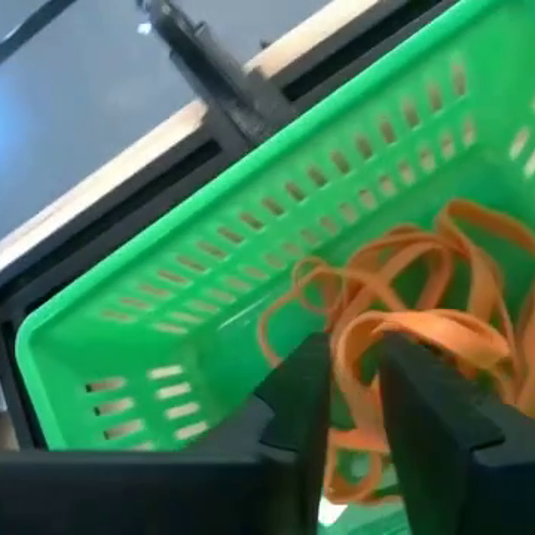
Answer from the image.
1. If the end effector should aim straight at the green basket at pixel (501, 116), what in-plane move is needed? Roughly is fine.
Right by 39 mm / up by 51 mm.
2. fingertips to the green basket, forward component along the tool axis only? Roughly is fine.
37 mm.
